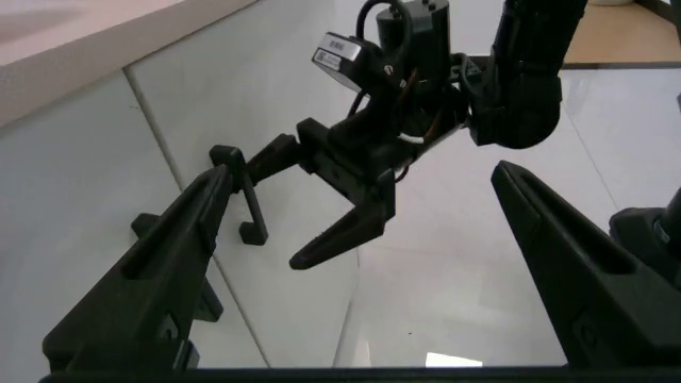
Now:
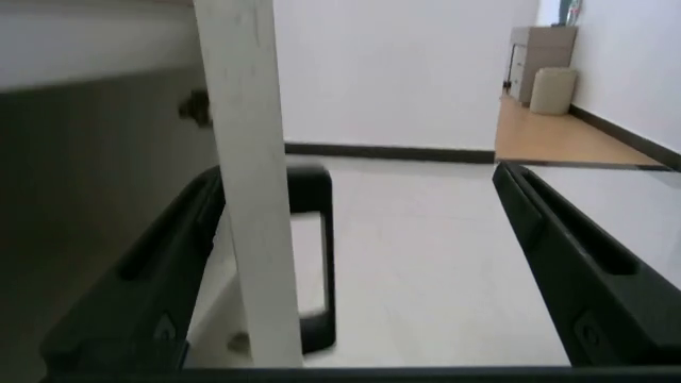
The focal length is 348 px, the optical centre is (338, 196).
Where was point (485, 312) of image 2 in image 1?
hidden
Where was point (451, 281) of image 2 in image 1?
hidden
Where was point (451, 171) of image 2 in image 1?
hidden
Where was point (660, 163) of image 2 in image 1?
out of view
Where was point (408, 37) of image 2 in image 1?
out of view
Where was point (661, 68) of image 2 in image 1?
out of view
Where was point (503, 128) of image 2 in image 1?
hidden
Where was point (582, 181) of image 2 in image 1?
[638, 84]
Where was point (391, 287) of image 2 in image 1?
[441, 194]
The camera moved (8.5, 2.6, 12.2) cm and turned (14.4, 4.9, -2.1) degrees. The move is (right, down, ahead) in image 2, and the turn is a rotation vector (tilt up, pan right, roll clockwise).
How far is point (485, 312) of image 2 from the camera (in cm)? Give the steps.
Match in image 1: hidden, so can't triangulate
Depth ≈ 90.9 cm
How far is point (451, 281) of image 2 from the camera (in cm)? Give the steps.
Match in image 1: hidden, so can't triangulate
Depth ≈ 102.3 cm
